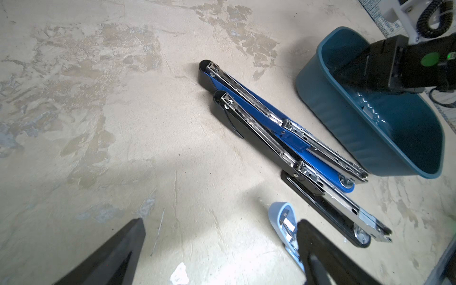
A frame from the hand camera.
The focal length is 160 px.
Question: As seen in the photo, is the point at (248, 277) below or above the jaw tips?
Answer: Below.

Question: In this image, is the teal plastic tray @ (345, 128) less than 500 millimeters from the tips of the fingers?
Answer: Yes.

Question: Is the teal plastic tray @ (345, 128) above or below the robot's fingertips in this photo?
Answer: Above.

